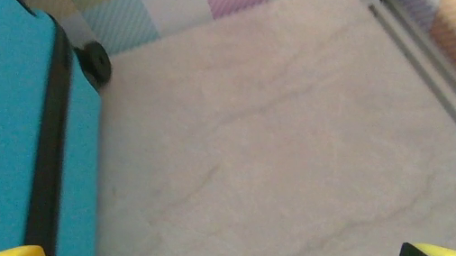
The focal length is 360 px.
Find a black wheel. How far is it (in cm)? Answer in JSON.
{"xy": [93, 57], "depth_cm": 47.6}
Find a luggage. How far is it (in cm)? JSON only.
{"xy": [17, 106], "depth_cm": 28.2}
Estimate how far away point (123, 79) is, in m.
0.506
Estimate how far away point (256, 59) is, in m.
0.461
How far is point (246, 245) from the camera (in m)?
0.334
